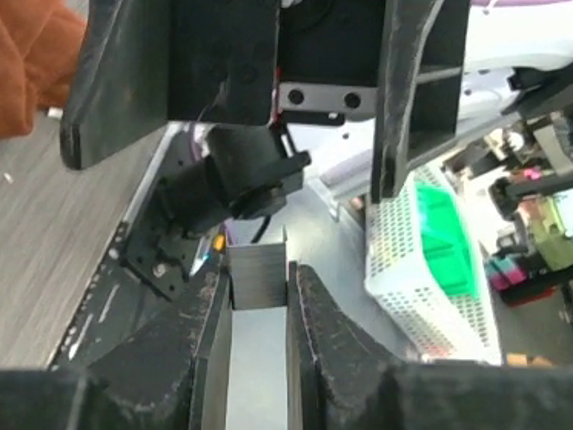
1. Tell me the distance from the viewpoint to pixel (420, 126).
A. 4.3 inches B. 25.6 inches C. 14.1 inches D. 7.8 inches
D. 7.8 inches
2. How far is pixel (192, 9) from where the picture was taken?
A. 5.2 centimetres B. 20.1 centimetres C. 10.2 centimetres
B. 20.1 centimetres
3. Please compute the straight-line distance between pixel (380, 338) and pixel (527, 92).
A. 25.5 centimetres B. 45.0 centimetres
B. 45.0 centimetres
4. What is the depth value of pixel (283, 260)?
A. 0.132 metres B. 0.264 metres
A. 0.132 metres
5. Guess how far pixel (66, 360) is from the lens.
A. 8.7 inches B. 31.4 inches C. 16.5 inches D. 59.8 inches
C. 16.5 inches
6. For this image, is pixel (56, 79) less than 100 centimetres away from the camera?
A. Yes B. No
A. Yes
